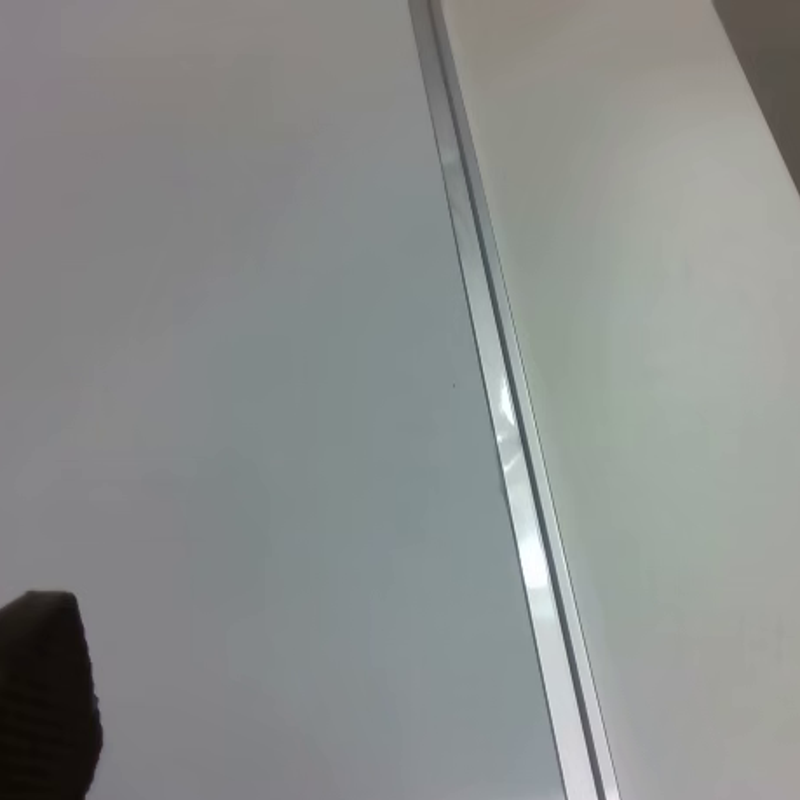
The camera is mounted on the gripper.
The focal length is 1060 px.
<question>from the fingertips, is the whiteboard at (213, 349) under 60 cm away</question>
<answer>yes</answer>
